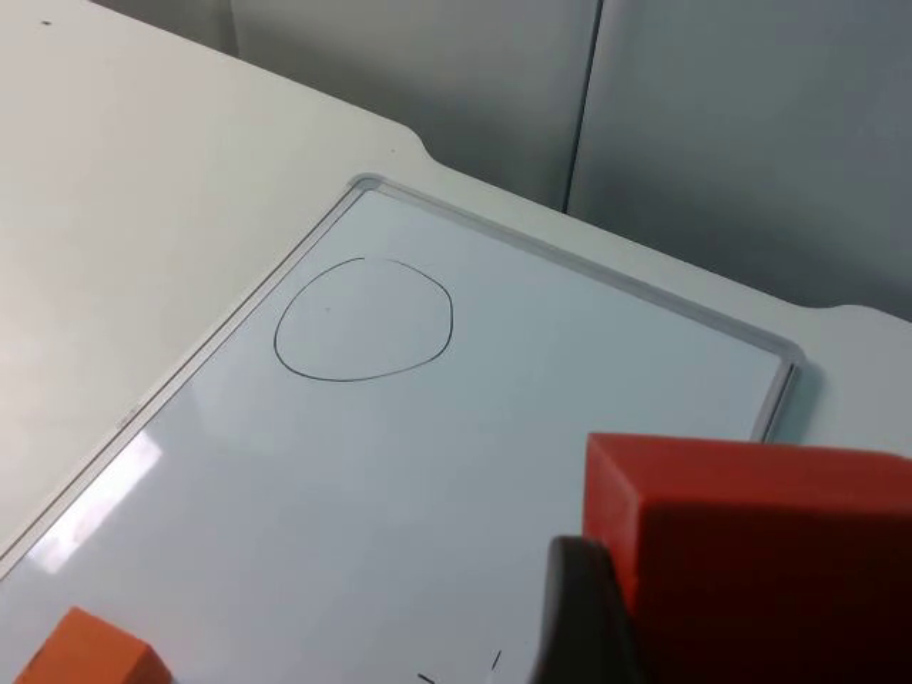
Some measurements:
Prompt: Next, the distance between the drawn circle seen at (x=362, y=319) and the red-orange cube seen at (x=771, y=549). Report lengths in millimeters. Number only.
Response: 569

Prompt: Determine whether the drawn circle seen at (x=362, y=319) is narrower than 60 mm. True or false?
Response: False.

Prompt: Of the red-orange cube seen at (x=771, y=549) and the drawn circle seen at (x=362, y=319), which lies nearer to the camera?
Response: red-orange cube

